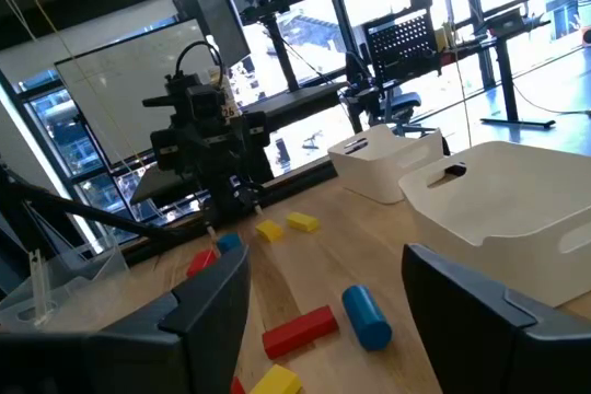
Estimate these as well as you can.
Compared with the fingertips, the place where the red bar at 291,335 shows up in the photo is lower.
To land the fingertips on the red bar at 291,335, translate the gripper 1.7 centimeters left, 19.5 centimeters down and 18.5 centimeters forward.
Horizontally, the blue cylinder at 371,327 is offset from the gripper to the right.
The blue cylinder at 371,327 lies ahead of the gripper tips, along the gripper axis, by 15.5 centimeters.
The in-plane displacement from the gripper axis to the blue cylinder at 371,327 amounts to 5.4 centimeters right and 16.0 centimeters down.
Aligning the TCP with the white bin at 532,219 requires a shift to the right.
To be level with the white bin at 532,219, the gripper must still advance 27.2 centimeters.
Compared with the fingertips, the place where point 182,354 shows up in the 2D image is lower.
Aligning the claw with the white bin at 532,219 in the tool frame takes 25.6 centimeters right and 10.8 centimeters down.
